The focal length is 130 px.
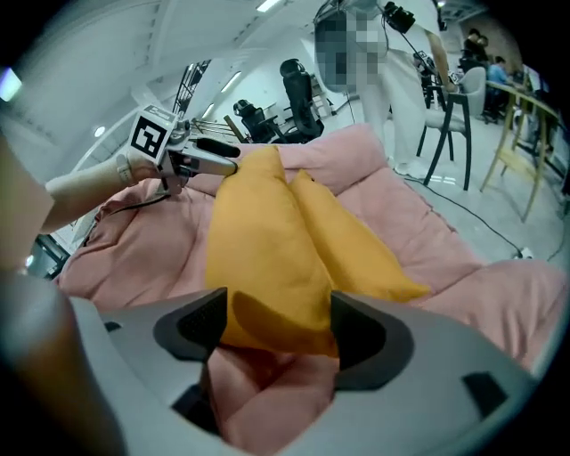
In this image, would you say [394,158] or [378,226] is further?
[394,158]

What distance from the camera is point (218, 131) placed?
4184 mm

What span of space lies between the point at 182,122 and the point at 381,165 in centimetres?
51.1

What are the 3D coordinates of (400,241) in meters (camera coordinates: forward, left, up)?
(0.252, -0.286, -0.034)

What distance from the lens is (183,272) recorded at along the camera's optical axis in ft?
0.717

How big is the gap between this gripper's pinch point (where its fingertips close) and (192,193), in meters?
0.345

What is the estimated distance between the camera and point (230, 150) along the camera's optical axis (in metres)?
0.255

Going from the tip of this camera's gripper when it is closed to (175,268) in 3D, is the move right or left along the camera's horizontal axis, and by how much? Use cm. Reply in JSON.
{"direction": "left", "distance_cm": 18.6}

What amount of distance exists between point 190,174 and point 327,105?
14.260 ft

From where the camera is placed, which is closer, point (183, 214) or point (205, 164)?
point (205, 164)

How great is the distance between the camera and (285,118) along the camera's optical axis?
375.5 centimetres

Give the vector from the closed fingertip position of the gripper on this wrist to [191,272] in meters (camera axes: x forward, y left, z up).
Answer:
(0.118, 0.160, -0.032)

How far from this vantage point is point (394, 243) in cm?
26.6

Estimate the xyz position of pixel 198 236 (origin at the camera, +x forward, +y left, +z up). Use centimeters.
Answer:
(27.7, 18.0, -2.0)

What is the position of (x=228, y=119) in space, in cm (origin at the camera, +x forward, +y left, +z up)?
(361.6, 165.8, 357.3)

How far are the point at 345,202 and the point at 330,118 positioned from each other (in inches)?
158.46

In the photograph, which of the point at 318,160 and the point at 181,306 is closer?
the point at 181,306

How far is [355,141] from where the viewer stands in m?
0.311

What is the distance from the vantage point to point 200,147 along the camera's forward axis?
22.9 cm

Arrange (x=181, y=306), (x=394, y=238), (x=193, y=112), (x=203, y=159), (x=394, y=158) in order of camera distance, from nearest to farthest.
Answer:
(x=181, y=306) → (x=203, y=159) → (x=394, y=238) → (x=394, y=158) → (x=193, y=112)

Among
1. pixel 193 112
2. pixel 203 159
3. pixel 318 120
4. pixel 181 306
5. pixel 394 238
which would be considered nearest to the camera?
pixel 181 306

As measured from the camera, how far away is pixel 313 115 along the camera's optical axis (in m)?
1.115

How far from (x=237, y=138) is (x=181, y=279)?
16.952ft

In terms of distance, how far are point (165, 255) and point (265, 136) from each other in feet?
8.899

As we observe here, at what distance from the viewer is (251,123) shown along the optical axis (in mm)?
2306

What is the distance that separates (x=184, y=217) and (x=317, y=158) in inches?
14.43

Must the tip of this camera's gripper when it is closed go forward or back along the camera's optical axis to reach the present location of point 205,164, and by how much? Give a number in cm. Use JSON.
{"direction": "forward", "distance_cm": 8.4}
